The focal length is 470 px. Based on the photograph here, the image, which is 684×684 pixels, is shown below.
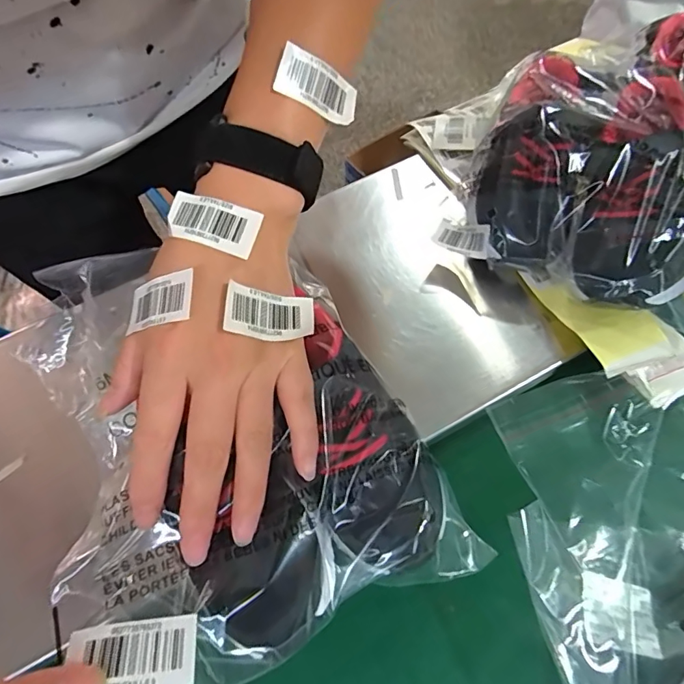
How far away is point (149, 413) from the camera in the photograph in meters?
0.218

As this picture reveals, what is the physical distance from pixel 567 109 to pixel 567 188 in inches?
2.31

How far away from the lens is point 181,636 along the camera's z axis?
20.5cm

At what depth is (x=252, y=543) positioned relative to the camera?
232 mm

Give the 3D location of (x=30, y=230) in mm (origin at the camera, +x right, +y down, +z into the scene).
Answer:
(-298, -108, 439)

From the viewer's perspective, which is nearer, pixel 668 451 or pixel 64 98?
pixel 668 451

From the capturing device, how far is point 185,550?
0.227 m

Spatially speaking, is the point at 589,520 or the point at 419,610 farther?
the point at 419,610

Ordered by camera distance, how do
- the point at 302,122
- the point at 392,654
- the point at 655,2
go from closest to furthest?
the point at 302,122 < the point at 392,654 < the point at 655,2

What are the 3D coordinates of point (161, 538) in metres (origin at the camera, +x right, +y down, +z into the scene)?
(-0.088, 0.095, 0.234)

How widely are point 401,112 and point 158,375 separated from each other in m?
1.618

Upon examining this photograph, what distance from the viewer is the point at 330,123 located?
25.5 cm

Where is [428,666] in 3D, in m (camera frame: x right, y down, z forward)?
(0.048, 0.180, 0.275)

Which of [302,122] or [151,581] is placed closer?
[151,581]

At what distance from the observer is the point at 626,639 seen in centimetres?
27.0

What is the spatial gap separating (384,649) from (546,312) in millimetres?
246

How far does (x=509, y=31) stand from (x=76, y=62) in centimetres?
179.7

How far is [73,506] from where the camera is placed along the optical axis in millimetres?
551

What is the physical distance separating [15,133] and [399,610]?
435 mm

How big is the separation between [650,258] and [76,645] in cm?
36.6

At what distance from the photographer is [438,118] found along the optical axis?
45.1 cm

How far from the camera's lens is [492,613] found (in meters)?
0.287

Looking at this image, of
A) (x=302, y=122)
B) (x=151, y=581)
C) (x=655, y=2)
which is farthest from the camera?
(x=655, y=2)
